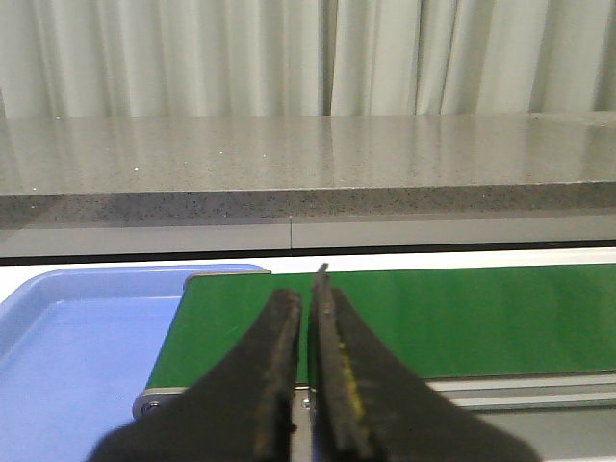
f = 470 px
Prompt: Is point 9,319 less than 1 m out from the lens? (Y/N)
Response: Y

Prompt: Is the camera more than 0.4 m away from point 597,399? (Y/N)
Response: N

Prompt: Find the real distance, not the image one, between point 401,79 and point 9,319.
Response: 0.994 m

